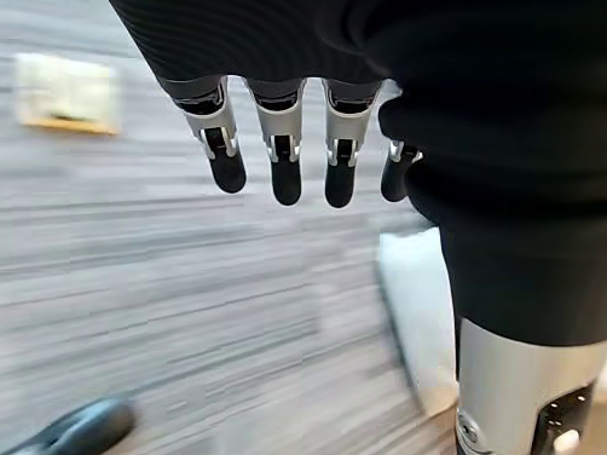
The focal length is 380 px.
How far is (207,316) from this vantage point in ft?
1.99

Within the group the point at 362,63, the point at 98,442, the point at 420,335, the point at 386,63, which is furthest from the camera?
the point at 420,335

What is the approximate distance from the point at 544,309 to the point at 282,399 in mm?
652

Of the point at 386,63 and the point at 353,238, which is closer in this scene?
the point at 386,63

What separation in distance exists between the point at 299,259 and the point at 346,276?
0.380 feet

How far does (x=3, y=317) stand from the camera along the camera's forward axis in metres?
0.47

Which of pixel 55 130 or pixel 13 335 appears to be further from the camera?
pixel 55 130

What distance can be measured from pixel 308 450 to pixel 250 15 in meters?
0.70

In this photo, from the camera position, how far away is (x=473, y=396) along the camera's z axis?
0.06 m

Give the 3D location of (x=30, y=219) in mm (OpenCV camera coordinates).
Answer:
(-367, -9, 519)

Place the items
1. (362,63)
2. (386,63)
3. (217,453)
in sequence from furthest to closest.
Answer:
(217,453) > (362,63) > (386,63)

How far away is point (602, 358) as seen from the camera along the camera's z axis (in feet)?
0.17

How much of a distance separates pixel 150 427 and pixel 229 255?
29.0 cm

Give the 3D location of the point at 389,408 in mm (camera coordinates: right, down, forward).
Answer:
(180, 375, 739)

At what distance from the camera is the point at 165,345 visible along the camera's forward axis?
559 mm

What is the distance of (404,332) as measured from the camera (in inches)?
29.99

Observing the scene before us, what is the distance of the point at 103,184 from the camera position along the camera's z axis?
57.8 cm

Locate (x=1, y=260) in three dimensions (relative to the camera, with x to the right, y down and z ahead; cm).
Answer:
(-38.8, 4.4, 49.0)

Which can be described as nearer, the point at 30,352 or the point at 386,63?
the point at 386,63

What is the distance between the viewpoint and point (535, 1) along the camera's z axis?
4.1 centimetres

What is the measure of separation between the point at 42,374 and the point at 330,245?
518 millimetres

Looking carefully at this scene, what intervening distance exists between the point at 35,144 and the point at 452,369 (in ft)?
2.55

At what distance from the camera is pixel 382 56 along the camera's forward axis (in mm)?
60
